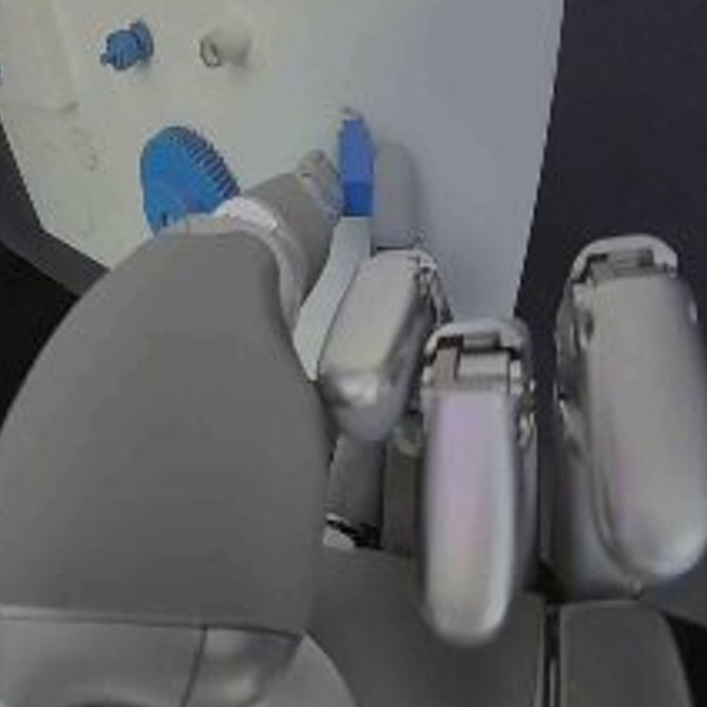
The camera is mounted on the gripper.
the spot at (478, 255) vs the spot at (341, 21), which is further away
the spot at (478, 255)
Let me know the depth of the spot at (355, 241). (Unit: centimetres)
18.6 centimeters
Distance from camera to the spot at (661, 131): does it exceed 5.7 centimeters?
yep
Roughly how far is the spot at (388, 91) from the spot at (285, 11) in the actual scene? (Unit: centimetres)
4.2 centimeters
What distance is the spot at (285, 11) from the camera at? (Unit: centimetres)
13.4 centimeters
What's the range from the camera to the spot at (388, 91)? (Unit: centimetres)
13.9 centimeters
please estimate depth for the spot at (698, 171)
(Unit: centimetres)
10.9 centimeters
